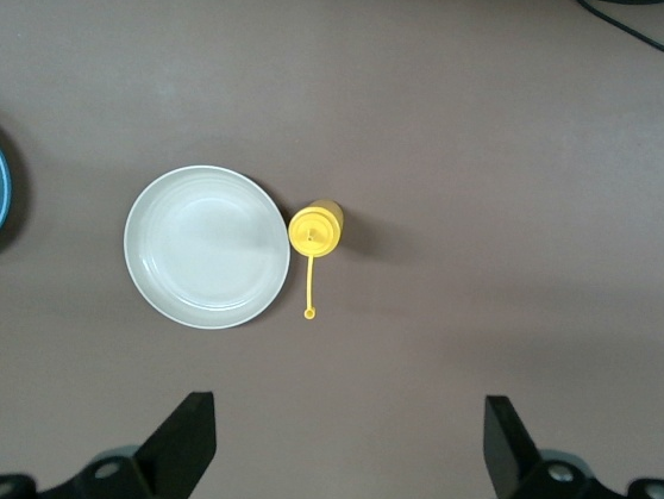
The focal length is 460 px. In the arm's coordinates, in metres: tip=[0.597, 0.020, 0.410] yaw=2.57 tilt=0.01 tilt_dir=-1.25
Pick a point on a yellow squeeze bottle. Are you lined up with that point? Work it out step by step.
Yellow squeeze bottle: at (315, 226)
Spot straight below the gripper: (374, 249)
Gap right in the image ≈ -0.050 m
Gap up in the image ≈ 0.041 m
Image right, in the arm's axes = (cos(yaw), sin(yaw)) = (cos(2.57), sin(2.57)) = (-0.841, 0.541)
Image up, in the arm's axes = (-sin(yaw), cos(yaw)) = (-0.541, -0.841)
Move = gap right · image right + gap up · image up = -0.050 · (-0.841, 0.541) + 0.041 · (-0.541, -0.841) = (0.020, -0.062) m
New position = tip + move = (0.597, 0.020) + (0.020, -0.062) = (0.617, -0.042) m
Length of the move = √(0.020² + (-0.062)²) = 0.065 m
Lined up (within 0.02 m)? 0.065 ≥ 0.02, so no
